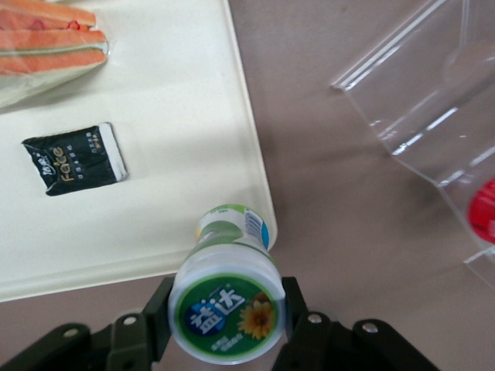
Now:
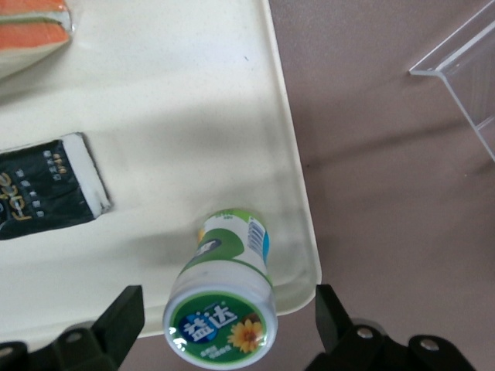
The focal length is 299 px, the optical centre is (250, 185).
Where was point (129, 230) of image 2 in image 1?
[139, 194]
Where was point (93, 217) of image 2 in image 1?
[116, 180]
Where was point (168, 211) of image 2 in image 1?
[168, 180]
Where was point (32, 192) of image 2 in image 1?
[76, 161]
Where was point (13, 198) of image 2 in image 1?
[63, 165]
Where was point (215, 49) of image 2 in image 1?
[202, 68]
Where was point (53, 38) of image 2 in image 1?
[97, 59]
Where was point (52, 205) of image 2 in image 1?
[89, 171]
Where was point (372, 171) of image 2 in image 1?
[311, 154]
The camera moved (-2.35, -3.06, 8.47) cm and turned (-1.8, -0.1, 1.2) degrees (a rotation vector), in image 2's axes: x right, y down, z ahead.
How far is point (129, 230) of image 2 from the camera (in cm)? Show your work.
Same point in image 1: (139, 194)
Lens distortion: small
Corrected for the turn = (139, 194) rotated by (1.8, 0.1, -1.2) degrees = (140, 187)
Shift in y = 187 - 230 = -43 px
Pixels from centre = 187 - 185 = 2 px
Depth = (focal length · move down - pixels from centre · move ahead) / shift = (299 · (-3.06) - 2 · 8.47) / (-43) = (-914.94 - 16.94) / (-43) = -931.88 / (-43) = 21.7 cm
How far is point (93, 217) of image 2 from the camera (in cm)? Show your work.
Same point in image 1: (116, 180)
Lens distortion: small
Corrected for the turn = (116, 180) rotated by (1.8, 0.1, -1.2) degrees = (116, 173)
Shift in y = 173 - 217 = -44 px
Pixels from centre = 173 - 185 = -12 px
Depth = (focal length · move down - pixels from centre · move ahead) / shift = (299 · (-3.06) - (-12) · 8.47) / (-44) = (-914.94 - (-101.64)) / (-44) = -813.3 / (-44) = 18.5 cm
